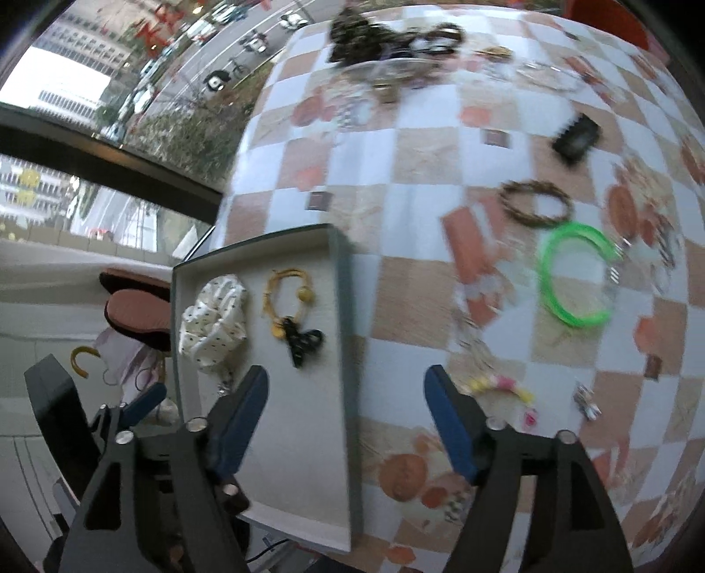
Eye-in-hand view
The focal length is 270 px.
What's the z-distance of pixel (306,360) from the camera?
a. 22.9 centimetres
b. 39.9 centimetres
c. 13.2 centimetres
a.
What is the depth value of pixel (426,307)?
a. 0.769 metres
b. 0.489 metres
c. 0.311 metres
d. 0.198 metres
d.
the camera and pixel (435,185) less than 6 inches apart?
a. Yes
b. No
b.
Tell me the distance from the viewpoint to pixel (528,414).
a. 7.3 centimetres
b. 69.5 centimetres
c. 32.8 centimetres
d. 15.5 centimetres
d.
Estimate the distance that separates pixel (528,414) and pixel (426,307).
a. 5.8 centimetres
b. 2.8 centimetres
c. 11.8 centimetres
c.
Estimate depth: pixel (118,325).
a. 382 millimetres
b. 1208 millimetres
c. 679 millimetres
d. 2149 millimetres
a.
